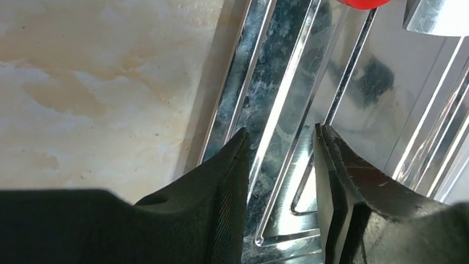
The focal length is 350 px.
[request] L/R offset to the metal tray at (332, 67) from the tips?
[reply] right by 2.7 centimetres
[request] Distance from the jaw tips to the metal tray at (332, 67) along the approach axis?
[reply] 6.1 centimetres
